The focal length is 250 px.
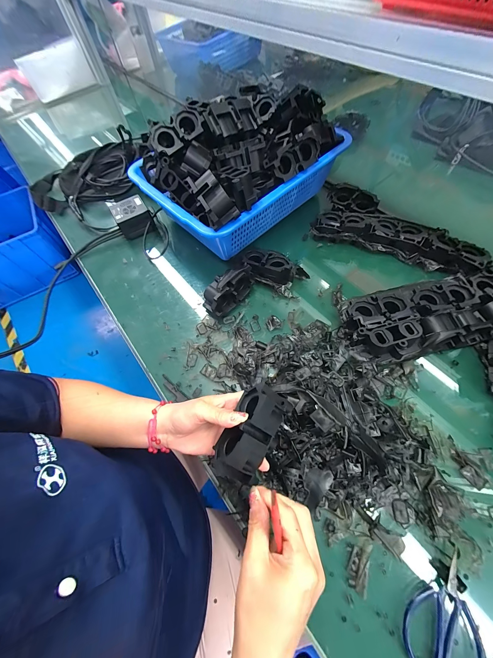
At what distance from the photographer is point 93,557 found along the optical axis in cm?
21.1

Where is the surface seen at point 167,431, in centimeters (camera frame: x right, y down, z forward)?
(-9.6, 12.4, 29.8)

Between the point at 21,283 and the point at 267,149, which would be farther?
the point at 21,283

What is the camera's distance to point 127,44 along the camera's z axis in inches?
44.51

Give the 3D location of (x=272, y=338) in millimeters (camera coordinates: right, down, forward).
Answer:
(46, 17, 435)

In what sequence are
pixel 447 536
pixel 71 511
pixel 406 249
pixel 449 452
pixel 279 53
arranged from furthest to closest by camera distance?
1. pixel 279 53
2. pixel 406 249
3. pixel 449 452
4. pixel 447 536
5. pixel 71 511

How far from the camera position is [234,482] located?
336 millimetres

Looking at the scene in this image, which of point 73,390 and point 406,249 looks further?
point 406,249

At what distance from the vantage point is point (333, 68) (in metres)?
0.97

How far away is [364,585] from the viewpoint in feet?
0.92

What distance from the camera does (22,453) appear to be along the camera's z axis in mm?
218

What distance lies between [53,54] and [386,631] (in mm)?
1899

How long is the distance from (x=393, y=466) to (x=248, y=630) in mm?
250

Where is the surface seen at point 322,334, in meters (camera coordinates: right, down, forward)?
(0.133, 0.010, 0.431)

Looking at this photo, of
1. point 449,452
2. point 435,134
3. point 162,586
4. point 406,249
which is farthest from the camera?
point 435,134

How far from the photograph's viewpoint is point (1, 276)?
4.892 feet

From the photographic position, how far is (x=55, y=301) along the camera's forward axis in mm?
1644

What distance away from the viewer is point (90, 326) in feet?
4.83

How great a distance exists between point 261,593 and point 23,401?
29.4 centimetres

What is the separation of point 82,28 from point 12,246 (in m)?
1.12

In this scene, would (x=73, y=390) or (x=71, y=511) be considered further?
(x=73, y=390)

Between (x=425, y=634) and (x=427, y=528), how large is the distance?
97 millimetres

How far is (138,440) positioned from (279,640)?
22.8cm
